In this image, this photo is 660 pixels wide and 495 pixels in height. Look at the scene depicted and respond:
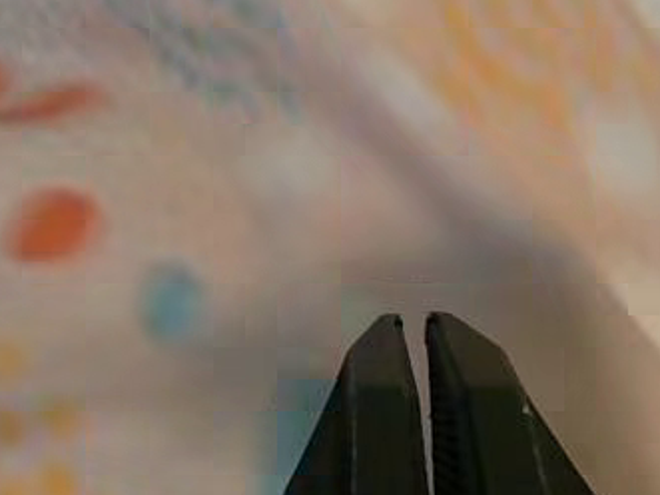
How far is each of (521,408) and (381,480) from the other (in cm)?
1.8

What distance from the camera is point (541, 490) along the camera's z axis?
0.08 metres

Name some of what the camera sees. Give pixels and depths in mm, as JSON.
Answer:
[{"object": "spotted fabric", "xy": [202, 172], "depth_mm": 132}]

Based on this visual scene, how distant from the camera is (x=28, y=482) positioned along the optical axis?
122mm

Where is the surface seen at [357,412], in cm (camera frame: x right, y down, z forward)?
(0.3, 1.7, 8.3)

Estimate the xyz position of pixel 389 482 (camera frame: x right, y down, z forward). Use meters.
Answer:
(0.006, 0.022, 0.076)

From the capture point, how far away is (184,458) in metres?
0.12

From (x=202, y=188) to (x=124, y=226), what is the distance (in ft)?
0.04

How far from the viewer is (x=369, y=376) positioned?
0.09 metres

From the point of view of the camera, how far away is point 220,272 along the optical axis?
12.6cm

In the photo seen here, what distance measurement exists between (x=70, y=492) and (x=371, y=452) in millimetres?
62

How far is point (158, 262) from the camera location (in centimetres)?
12.8

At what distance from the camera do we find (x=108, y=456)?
0.12 meters

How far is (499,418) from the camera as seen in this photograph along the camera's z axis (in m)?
0.08

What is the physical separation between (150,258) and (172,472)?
1.29 inches
